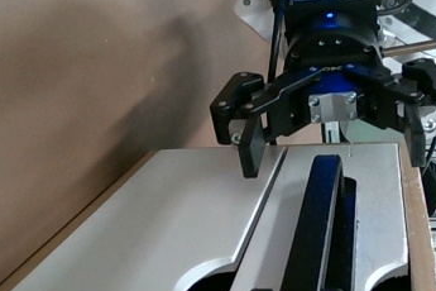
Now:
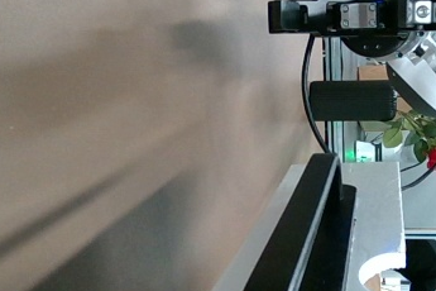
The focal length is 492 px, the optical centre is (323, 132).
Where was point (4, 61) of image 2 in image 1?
out of view
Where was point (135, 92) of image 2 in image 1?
out of view
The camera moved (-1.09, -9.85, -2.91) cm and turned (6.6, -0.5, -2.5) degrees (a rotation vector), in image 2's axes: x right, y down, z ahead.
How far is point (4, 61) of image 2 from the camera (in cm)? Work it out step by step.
In image 1: out of view, so can't triangulate
Depth by eye ≈ 23.5 cm
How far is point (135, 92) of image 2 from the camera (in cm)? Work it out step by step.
In image 1: out of view, so can't triangulate
Depth by eye ≈ 35.9 cm
